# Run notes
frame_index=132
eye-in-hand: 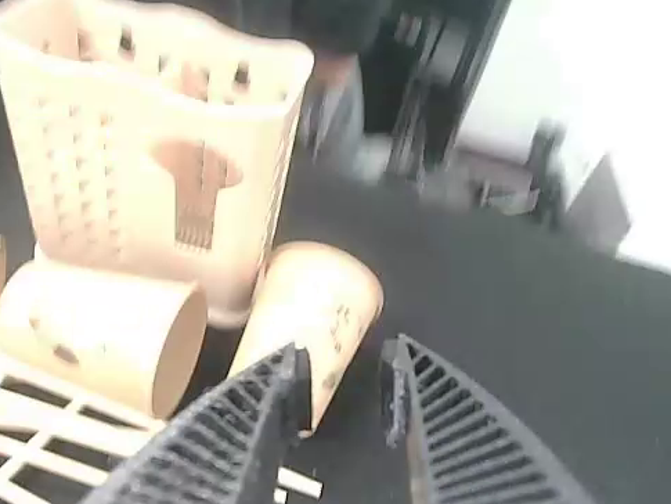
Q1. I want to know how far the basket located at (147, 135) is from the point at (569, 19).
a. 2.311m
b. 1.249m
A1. b

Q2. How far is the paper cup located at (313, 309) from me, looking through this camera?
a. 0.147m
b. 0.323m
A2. b

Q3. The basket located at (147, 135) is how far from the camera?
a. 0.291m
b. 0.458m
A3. a

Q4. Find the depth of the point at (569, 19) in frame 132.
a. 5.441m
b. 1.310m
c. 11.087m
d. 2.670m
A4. b

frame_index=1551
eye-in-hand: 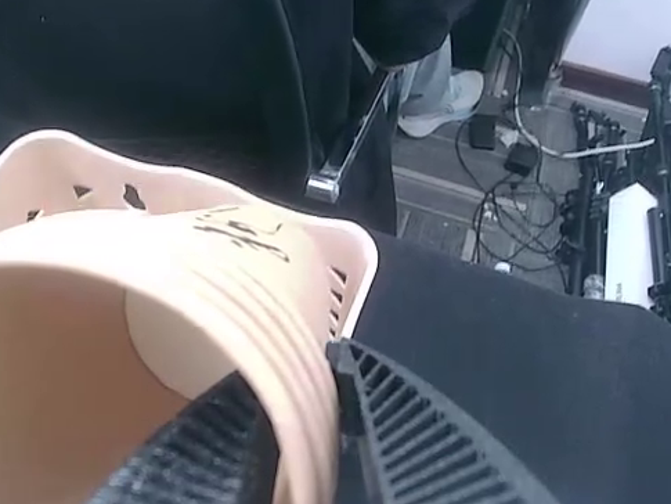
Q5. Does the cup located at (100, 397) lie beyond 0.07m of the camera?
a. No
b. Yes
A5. b

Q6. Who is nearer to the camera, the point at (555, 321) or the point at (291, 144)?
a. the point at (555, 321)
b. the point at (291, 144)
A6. a

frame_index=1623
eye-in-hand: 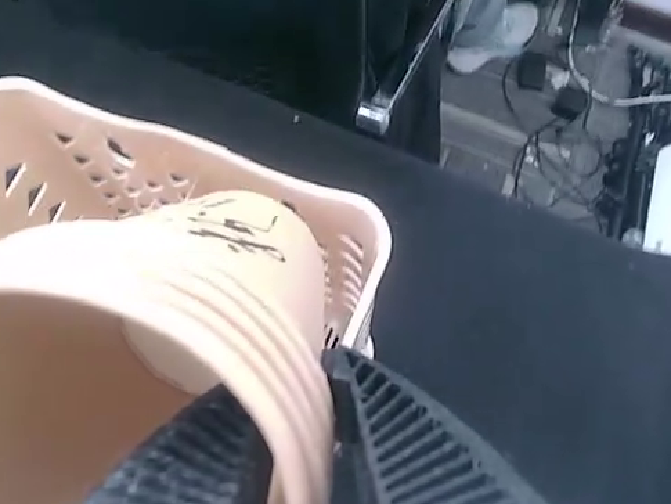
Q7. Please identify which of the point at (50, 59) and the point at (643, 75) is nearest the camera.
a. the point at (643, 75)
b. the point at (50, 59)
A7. b

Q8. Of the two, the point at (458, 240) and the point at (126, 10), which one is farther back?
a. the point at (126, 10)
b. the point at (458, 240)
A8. a

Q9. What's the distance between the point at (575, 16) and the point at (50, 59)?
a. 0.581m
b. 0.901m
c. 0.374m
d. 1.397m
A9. b

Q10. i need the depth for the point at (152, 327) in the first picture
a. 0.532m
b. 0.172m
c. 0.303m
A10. c

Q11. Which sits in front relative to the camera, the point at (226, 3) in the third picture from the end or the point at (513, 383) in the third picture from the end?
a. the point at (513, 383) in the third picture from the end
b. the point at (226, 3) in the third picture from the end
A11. a

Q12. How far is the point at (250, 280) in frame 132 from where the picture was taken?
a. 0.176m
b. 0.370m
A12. b

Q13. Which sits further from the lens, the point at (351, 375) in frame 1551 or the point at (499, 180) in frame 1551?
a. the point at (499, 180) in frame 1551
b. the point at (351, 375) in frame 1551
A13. a

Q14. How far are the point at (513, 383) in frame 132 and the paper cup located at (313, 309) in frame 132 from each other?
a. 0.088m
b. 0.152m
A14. b

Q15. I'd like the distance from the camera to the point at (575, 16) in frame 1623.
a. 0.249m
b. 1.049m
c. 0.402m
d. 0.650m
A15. b

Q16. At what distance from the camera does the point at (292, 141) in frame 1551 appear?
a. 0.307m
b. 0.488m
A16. b

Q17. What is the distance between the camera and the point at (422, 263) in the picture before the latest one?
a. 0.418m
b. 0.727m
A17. a

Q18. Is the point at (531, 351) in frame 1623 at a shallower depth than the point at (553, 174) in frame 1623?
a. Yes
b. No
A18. a

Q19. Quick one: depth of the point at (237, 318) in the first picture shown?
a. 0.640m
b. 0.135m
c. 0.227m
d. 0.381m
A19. d

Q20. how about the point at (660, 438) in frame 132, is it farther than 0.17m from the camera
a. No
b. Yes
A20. b

